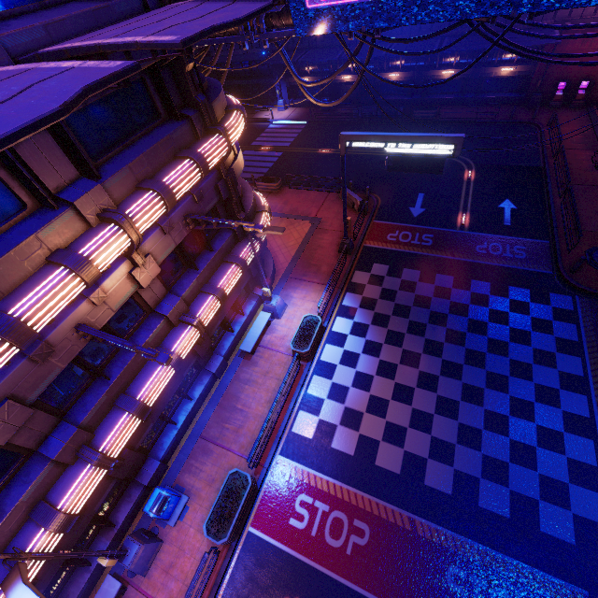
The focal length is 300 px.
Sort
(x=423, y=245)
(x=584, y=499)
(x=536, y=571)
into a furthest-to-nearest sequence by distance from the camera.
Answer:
(x=423, y=245) > (x=584, y=499) > (x=536, y=571)

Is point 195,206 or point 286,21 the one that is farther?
point 286,21

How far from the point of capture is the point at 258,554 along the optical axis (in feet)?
34.9

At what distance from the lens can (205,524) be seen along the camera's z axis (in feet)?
34.6

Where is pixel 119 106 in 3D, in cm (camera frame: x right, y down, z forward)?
(-516, -553, 857)

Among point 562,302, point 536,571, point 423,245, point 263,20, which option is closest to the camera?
point 536,571

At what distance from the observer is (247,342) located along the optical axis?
50.1 ft

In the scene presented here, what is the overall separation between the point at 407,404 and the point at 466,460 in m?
2.81

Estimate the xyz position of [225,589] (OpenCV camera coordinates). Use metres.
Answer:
(-2.50, 9.88, 10.18)

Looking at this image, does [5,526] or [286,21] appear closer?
[5,526]

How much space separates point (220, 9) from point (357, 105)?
3438 centimetres

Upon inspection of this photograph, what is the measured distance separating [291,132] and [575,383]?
3248 cm

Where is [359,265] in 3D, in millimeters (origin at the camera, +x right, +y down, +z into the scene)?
(3782, -2082, 18766)

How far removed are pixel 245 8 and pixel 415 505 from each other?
585 inches

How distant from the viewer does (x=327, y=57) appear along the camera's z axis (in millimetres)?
28531

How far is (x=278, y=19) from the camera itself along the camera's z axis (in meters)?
12.9

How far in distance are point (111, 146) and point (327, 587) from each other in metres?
15.3

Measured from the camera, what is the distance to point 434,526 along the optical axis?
409 inches

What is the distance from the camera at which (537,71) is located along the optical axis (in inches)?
1046

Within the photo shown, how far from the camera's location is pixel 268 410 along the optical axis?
13.6 meters

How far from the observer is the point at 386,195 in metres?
23.0

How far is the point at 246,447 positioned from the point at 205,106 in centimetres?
1319

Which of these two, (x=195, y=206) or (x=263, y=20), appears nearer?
(x=195, y=206)
